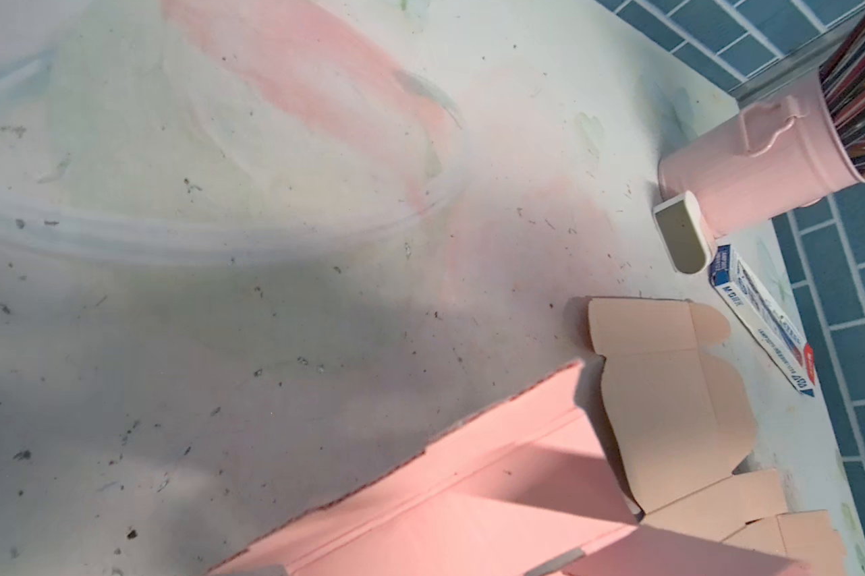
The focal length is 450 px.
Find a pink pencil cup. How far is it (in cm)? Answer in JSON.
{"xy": [768, 164], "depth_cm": 36.9}
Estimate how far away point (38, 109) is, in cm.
17.1
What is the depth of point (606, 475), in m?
0.13
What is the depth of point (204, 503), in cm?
17.1
